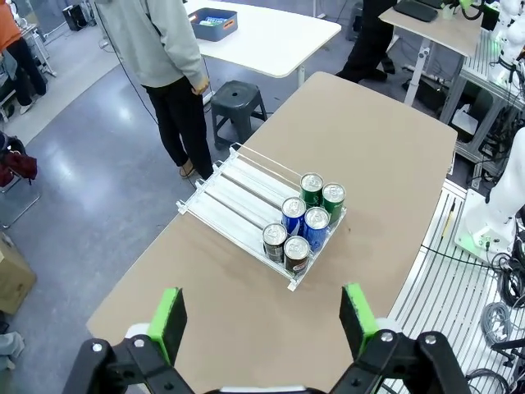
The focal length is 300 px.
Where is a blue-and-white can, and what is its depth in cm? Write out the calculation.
Pixel: (316, 217)
Edges: (304, 228), (327, 229)
Size in pixels = sqrt((327 - 304)^2 + (229 - 228)^2) = 23 px
Physical size ≈ 4.8 cm
Depth = focal length * physical size / size in pixels = 300 * 4.8 / 23 = 62.6 cm
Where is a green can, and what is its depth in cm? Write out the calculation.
Pixel: (310, 180)
Edges: (301, 190), (321, 190)
Size in pixels = 321 - 301 = 20 px
Physical size ≈ 4.5 cm
Depth = focal length * physical size / size in pixels = 300 * 4.5 / 20 = 67.5 cm
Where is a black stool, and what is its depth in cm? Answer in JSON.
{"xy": [234, 103], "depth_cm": 171.9}
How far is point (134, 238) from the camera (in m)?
1.76
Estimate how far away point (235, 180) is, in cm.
83.1
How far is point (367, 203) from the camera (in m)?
0.77
